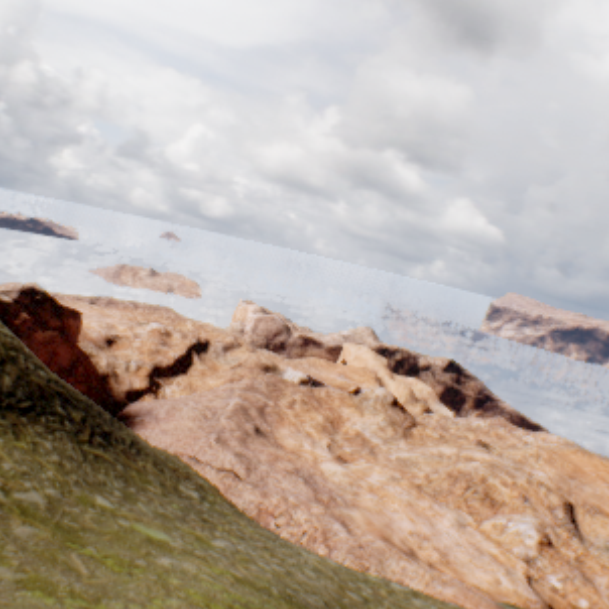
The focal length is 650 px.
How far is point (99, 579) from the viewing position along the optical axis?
17.9 metres

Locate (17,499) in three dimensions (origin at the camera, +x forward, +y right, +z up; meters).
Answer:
(20.93, -9.06, -5.95)

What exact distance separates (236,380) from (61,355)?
1969 centimetres

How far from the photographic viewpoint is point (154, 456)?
33502 mm

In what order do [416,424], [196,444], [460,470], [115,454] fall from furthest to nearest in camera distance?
1. [416,424]
2. [460,470]
3. [196,444]
4. [115,454]

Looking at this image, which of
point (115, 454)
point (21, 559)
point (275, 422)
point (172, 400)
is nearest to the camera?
point (21, 559)

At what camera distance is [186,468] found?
3802cm

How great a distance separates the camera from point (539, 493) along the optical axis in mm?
46952

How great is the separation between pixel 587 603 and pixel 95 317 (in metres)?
54.4

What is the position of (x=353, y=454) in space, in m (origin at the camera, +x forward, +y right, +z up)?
(51.24, 3.46, -10.89)

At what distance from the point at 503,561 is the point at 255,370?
31.7 m

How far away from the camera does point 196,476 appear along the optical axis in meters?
37.4

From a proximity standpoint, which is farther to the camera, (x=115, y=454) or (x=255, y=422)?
(x=255, y=422)

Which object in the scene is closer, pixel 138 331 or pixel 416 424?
pixel 416 424

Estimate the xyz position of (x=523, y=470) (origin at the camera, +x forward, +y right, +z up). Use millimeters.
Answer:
(54828, 16946, -12620)

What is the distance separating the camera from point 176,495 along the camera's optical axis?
3068 cm

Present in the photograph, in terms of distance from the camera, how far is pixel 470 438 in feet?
221

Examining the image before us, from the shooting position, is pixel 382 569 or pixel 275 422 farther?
pixel 275 422

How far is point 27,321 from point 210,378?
25.6 meters

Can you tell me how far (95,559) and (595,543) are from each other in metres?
36.1

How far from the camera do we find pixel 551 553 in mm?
39548

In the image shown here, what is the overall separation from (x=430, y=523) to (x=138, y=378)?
29994mm

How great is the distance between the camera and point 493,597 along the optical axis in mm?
33706
